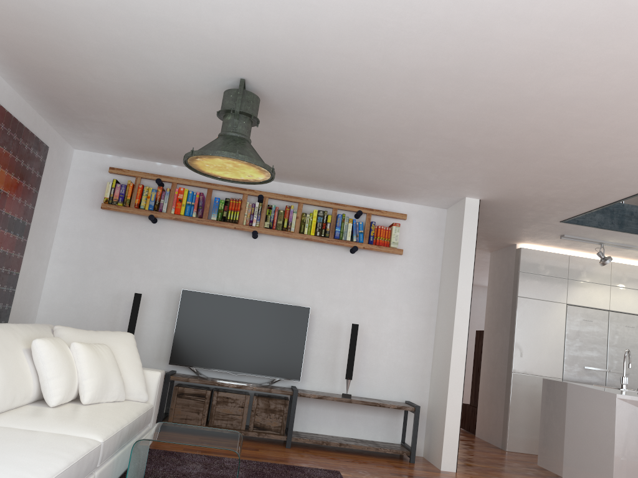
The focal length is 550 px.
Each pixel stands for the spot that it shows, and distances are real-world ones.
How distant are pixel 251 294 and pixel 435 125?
261cm

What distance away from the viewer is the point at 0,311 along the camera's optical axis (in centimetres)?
445

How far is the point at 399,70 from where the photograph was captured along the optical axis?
308 cm

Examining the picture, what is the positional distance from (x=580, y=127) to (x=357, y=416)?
335 centimetres

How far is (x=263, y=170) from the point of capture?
11.1ft

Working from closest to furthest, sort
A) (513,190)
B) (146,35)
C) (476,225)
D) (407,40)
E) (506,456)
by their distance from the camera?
(407,40)
(146,35)
(513,190)
(476,225)
(506,456)

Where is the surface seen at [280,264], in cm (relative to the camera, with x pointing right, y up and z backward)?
(-38, -26, -555)

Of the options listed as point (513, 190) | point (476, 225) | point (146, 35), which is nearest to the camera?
point (146, 35)

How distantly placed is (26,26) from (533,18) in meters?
2.73

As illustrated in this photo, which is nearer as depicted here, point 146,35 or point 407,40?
point 407,40

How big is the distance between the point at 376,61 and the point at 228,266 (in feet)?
9.93

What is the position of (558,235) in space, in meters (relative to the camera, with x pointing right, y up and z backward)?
(2.73, 0.04, -6.30)

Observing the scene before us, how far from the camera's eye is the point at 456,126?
3707 mm

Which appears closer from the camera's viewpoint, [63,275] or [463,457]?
[63,275]

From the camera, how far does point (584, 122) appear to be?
134 inches

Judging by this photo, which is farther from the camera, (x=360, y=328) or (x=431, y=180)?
(x=360, y=328)

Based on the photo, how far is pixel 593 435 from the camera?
4856 mm

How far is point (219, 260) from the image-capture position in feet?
18.0

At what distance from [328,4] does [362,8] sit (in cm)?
16

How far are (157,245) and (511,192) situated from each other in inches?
134

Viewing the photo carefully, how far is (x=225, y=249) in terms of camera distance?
552cm

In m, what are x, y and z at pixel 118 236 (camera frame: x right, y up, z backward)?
(-1.97, 0.02, -5.42)

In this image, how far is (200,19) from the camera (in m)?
2.84
